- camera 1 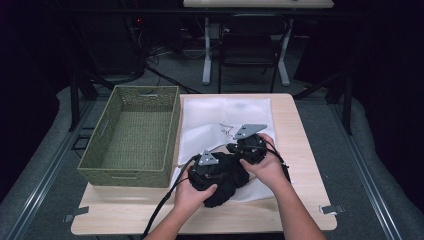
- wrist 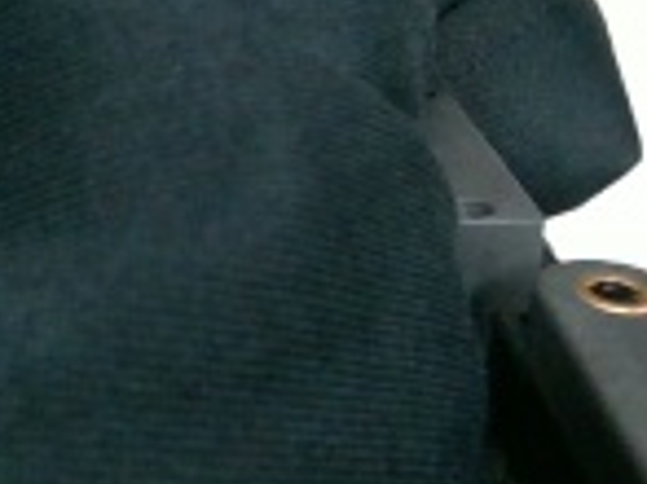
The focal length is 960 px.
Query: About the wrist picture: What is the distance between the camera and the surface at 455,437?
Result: 7.4 centimeters
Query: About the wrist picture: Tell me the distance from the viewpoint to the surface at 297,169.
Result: 7.6 centimeters
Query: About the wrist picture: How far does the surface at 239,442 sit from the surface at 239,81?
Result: 2.9 centimeters
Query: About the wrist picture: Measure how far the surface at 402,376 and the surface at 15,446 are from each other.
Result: 2.9 centimeters
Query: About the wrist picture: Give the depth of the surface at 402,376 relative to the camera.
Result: 7.4 centimeters
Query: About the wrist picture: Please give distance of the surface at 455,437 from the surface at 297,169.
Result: 2.3 centimeters
